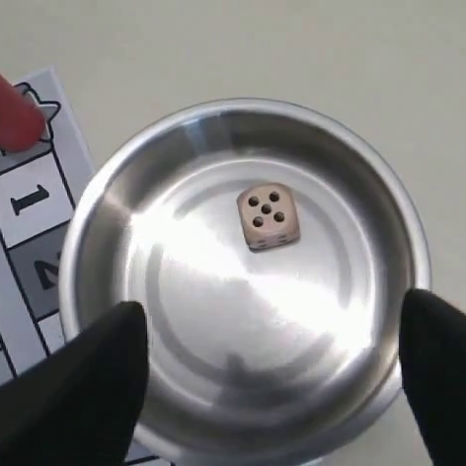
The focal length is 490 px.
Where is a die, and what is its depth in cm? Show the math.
Position in the image: (267, 206)
Endpoints: (262, 185), (274, 246)
Size in the image = sqrt((274 - 262)^2 + (246 - 185)^2) = 62 px
Physical size: about 3.5 cm
Distance = focal length * physical size / size in the image = 490 * 3.5 / 62 = 27.7 cm
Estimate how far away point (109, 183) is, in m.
0.252
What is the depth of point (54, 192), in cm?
29.8
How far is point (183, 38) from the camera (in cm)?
31.9
